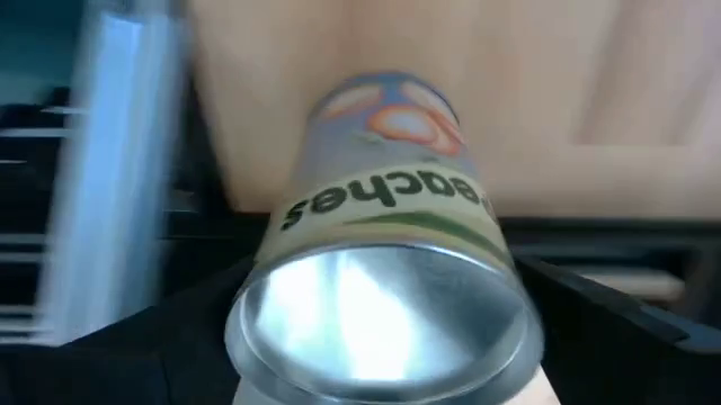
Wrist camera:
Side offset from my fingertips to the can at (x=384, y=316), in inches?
0.2 in to the left.
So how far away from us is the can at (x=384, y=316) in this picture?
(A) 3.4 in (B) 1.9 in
A
